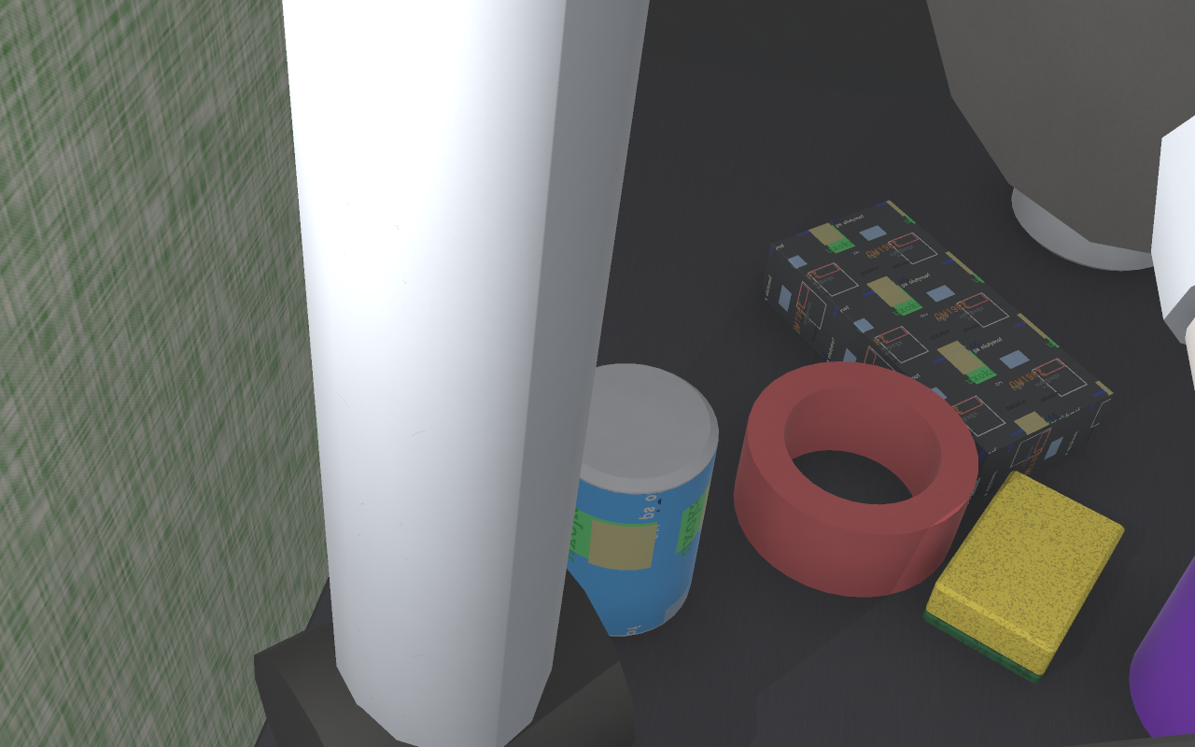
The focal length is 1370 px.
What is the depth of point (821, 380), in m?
0.688
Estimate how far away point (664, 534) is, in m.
0.578
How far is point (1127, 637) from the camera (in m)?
0.649
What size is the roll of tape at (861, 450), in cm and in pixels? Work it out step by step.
Physical span ≈ 12.0 cm
Endpoints: (807, 586), (894, 371)
Apparent span = √((894 − 807)² + (586 − 371)²) = 232 px
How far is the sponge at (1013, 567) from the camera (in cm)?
60.3
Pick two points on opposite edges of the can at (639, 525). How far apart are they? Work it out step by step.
Physical span ≈ 12.4 cm
Endpoints: (623, 635), (662, 369)
Apparent span = √((662 − 623)² + (635 − 369)²) = 269 px
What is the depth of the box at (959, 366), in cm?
75.9
